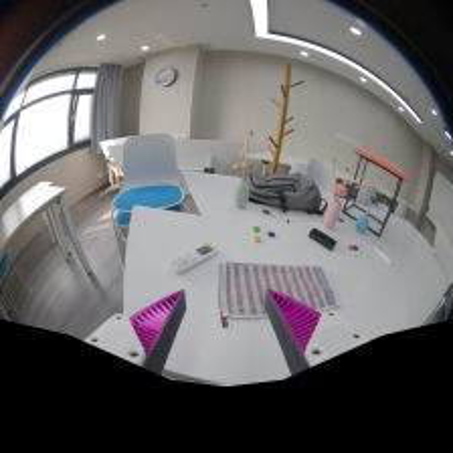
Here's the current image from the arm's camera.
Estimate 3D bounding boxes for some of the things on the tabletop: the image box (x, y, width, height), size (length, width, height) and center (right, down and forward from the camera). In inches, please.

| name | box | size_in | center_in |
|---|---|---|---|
| white remote control | [170, 245, 46, 28] | [6.4, 2.1, 1.1] | [-3.9, 3.9, 20.9] |

